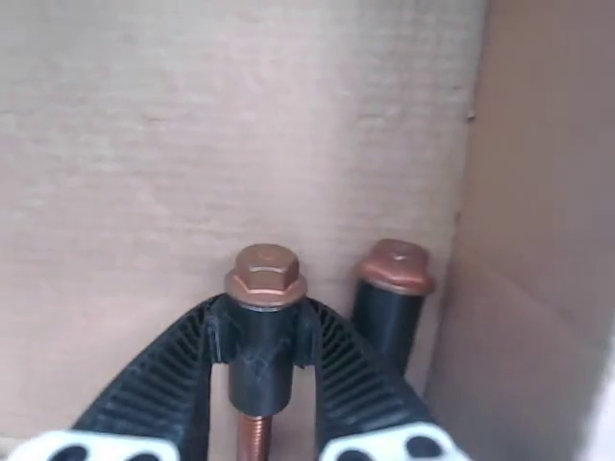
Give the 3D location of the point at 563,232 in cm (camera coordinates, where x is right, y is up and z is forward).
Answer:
(4.4, -0.1, 7.4)

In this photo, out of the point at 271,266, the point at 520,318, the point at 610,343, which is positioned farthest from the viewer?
the point at 271,266

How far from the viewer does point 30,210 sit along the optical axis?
0.135 m

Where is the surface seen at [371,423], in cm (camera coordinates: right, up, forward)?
(1.3, -3.7, 8.1)

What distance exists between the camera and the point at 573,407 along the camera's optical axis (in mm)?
68

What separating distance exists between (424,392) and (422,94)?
3.67 inches

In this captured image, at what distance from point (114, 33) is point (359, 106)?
70 millimetres

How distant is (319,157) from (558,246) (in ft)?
0.221

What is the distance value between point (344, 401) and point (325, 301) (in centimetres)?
4.9

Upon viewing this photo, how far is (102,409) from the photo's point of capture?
8.2cm

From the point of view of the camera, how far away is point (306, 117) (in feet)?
0.402

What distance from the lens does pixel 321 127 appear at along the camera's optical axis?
12.3cm

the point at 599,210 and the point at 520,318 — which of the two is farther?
the point at 520,318

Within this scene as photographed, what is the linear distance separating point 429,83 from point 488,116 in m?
0.019

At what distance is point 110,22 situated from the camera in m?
0.120

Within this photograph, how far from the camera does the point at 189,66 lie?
121 mm

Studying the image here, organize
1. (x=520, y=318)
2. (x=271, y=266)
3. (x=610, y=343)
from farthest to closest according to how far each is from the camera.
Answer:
(x=271, y=266)
(x=520, y=318)
(x=610, y=343)

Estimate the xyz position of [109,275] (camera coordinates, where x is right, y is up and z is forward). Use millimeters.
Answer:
(-61, -16, 139)

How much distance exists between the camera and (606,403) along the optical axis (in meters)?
0.061

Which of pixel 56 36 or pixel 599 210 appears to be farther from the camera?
pixel 56 36

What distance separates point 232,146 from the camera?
0.414 feet

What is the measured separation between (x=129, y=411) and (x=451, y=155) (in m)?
0.099

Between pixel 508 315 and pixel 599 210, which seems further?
pixel 508 315
